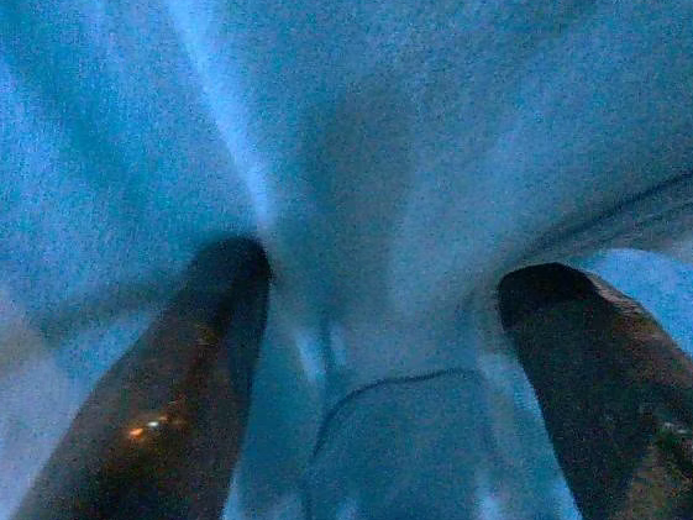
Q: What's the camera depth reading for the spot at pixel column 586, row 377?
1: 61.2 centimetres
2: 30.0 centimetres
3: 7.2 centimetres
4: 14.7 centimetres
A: 3
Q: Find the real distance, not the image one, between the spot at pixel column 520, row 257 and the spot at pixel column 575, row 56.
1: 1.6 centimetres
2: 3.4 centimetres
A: 2
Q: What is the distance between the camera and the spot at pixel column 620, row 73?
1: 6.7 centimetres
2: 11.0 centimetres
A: 1
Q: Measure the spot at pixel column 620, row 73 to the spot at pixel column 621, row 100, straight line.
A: 0.4 centimetres.
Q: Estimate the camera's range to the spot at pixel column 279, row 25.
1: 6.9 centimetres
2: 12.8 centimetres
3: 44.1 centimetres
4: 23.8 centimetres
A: 1
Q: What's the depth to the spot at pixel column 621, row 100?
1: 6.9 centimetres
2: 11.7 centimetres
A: 1
